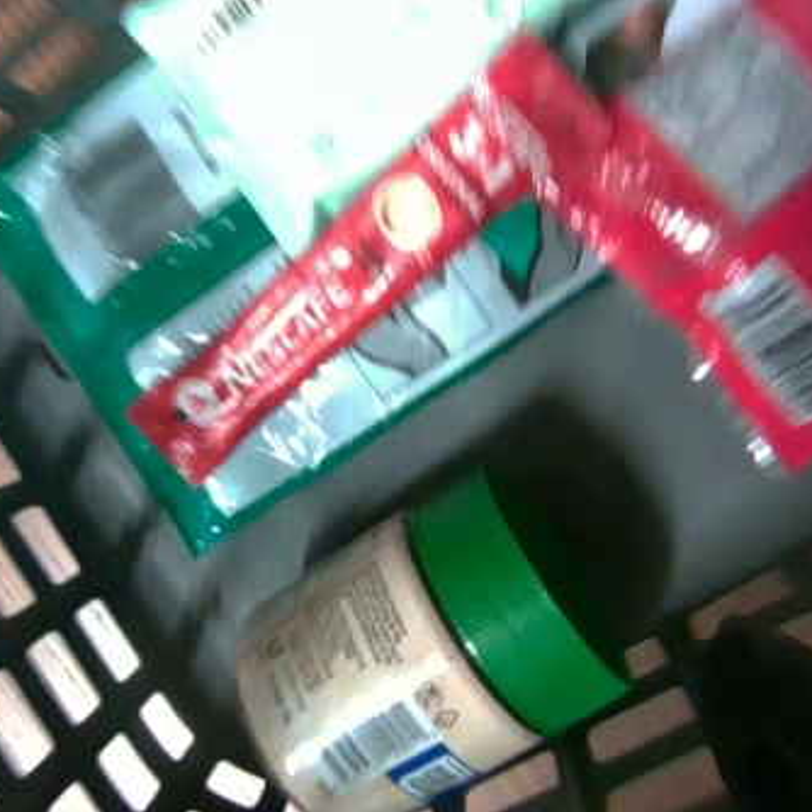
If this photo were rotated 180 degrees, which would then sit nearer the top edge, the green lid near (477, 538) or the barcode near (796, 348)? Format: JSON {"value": "the green lid"}
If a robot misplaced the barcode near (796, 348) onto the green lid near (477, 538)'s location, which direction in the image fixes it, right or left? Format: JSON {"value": "right"}
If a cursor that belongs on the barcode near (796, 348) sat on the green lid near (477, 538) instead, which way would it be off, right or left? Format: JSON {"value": "left"}
